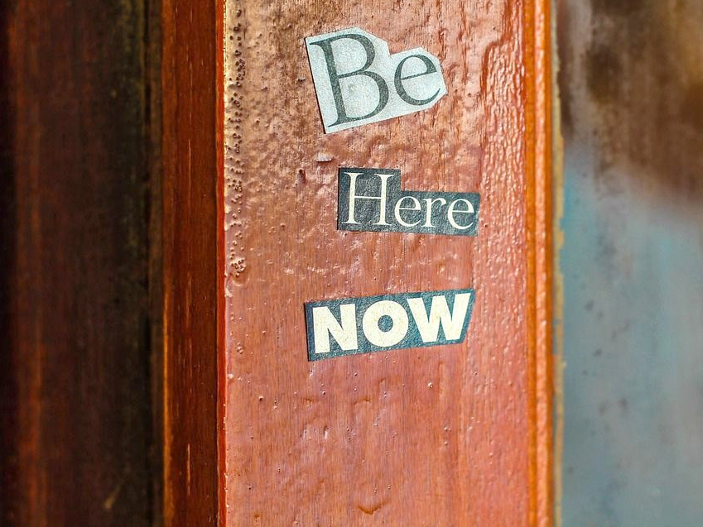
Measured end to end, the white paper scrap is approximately three centimetres.
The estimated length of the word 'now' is four centimetres.
